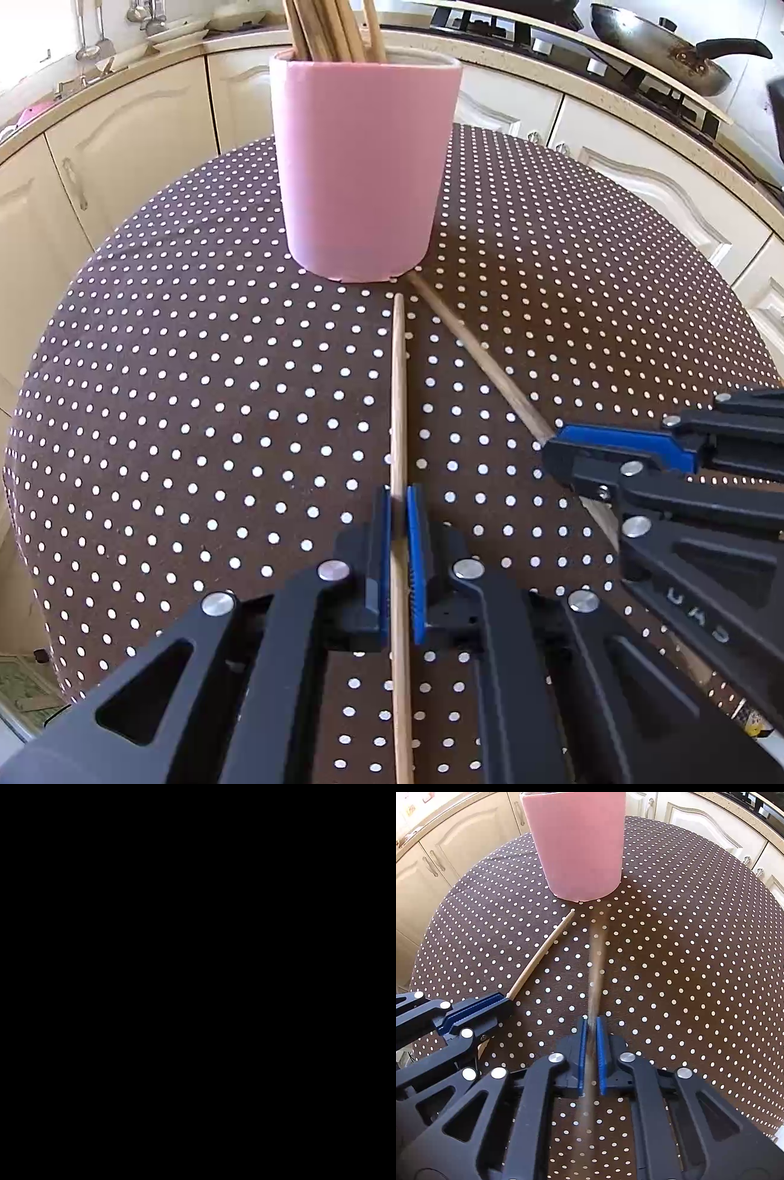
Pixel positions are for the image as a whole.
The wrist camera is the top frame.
From where this photo was taken, how far away is the pink cup at <362, 169>?

125 mm.

Which of the point at <278, 420> and the point at <668, 560> is at the greater distance from the camera?

The point at <278, 420>.

Tell me how far into the scene the point at <149, 504> sits, measured from the camera.

118 mm.

Give me the range from the camera to the point at <363, 291>.

179 mm.

From the camera, how far is the point at <546, 138>?

450 mm.

Where along the depth axis is the point at <129, 569>, counting from the camera?

103 mm.

